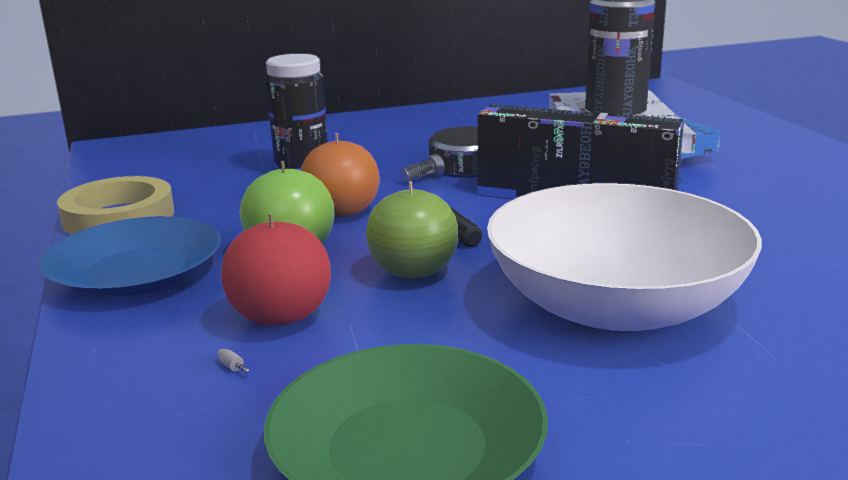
Of the bolt at [424, 169] and the plate at [130, 254], the camera is closer to the plate.
A string stretched from the plate at [130, 254] to the bolt at [424, 169] would measure 31.6 centimeters.
From the viewpoint of this photo, the surface at [121, 432] is 53.1 centimeters away.
The box at [573, 150] lies at roughly 83.0 centimeters from the camera.
Relative to the camera, the surface at [627, 217] sits at a depth of 73.0 centimeters.
